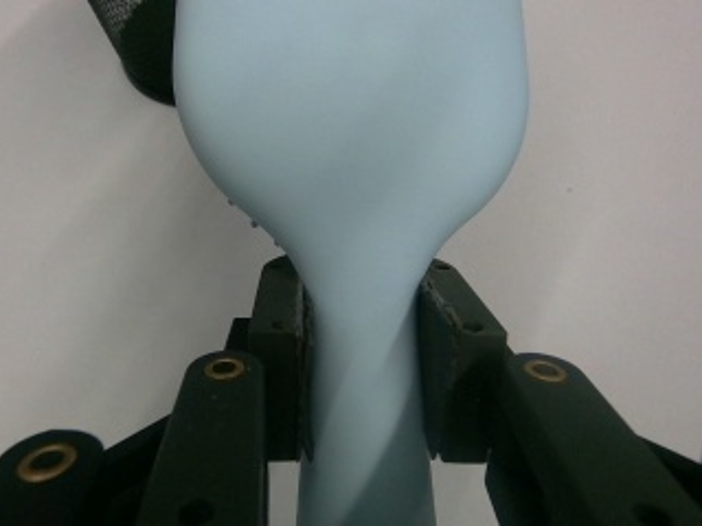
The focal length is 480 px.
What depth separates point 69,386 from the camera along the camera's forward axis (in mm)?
169

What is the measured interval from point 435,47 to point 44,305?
0.589 ft

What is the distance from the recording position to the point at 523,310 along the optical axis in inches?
7.20

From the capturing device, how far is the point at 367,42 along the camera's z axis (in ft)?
0.227

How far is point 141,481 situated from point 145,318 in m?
0.126

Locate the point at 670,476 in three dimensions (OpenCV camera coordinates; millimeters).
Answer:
(34, 23, 54)

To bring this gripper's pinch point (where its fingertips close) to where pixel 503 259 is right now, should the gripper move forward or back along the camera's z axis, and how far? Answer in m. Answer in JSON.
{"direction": "forward", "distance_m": 0.076}

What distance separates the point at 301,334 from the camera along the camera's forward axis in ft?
0.269

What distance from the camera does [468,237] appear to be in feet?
0.636

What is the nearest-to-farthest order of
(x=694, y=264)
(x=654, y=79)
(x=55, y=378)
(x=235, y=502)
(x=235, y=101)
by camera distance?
(x=235, y=502)
(x=235, y=101)
(x=55, y=378)
(x=694, y=264)
(x=654, y=79)

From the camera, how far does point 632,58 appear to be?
8.99 inches

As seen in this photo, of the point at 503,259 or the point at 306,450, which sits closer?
the point at 306,450

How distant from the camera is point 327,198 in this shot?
7.7 centimetres

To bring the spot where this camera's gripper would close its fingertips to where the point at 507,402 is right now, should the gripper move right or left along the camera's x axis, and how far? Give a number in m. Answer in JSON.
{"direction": "right", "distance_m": 0.022}

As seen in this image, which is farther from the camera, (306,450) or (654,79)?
(654,79)

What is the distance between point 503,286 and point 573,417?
12.7 centimetres

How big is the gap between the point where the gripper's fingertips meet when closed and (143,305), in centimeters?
10.6

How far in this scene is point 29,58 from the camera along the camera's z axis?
0.744 feet

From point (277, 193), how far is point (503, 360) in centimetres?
4.4

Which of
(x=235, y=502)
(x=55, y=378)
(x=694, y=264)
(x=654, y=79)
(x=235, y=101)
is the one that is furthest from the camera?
(x=654, y=79)

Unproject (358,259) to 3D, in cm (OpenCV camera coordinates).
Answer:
(0.1, -0.1, 8.2)

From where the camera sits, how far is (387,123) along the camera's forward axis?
0.073 metres

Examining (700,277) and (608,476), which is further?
(700,277)

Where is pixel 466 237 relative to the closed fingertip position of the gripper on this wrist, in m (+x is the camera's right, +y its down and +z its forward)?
(0.045, -0.017, 0.080)

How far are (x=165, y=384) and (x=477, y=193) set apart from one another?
0.452ft

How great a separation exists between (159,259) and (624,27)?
0.239m

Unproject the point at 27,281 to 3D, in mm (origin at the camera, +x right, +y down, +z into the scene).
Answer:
(-132, 8, 183)
